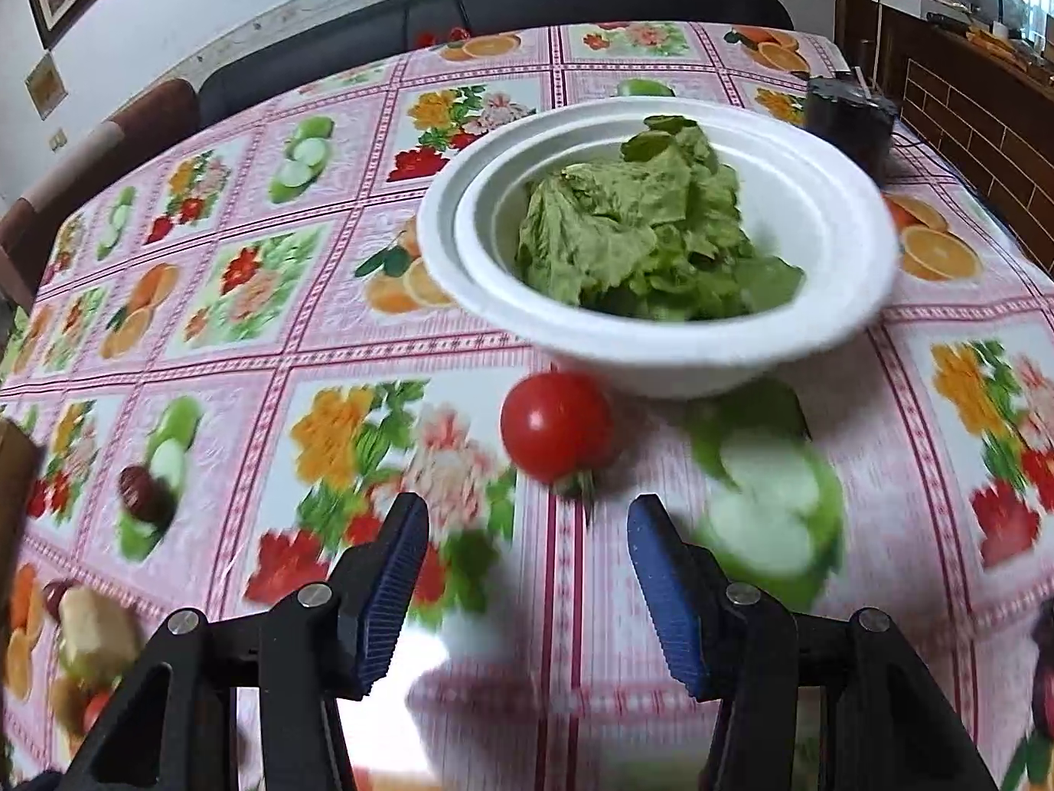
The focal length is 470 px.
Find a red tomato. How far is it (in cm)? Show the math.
Location: (557, 430)
Edges: (505, 446), (608, 403)
Apparent span = sqrt((608 - 505)**2 + (446 - 403)**2) = 112 px
True span ~ 3.1 cm
Distance = focal length * true span / apparent span = 470 * 3.1 / 112 = 13.0 cm
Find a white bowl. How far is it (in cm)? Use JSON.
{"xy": [808, 206], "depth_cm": 13.5}
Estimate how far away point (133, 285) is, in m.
0.28
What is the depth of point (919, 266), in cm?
15.9
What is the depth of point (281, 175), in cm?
28.8
